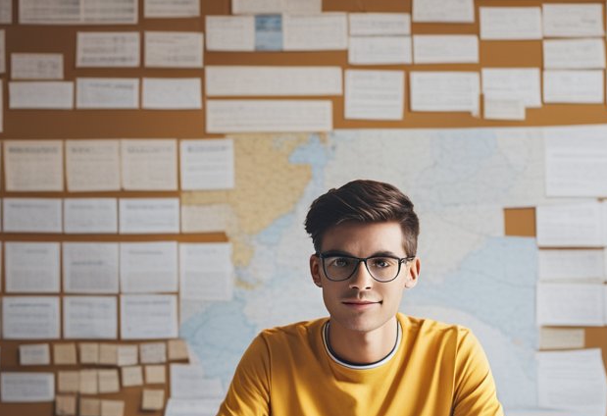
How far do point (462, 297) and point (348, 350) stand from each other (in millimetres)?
1182

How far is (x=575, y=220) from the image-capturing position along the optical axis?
2.93m

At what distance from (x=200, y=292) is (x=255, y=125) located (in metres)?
0.63

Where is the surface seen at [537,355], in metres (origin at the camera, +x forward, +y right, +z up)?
(2.89, 0.83, -0.52)

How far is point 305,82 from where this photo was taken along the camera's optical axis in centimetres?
303

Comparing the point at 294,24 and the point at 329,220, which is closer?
the point at 329,220

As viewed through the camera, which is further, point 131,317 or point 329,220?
point 131,317

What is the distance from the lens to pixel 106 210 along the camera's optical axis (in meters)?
3.04

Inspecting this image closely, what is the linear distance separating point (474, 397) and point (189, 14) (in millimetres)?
1866

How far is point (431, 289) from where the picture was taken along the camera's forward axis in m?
2.92

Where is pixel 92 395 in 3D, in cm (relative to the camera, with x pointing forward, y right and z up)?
(300, -75, -67)

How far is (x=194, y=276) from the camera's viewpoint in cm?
300

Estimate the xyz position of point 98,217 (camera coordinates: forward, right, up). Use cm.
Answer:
(304, -72, -4)

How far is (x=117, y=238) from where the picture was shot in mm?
3039

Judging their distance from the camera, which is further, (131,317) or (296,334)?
(131,317)

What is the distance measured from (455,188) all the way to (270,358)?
1325mm

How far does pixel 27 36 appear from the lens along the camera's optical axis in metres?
3.11

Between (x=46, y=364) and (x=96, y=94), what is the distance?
98 cm

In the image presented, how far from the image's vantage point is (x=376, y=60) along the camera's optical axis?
9.92 feet

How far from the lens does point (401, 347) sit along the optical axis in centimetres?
186

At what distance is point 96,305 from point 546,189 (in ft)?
5.43
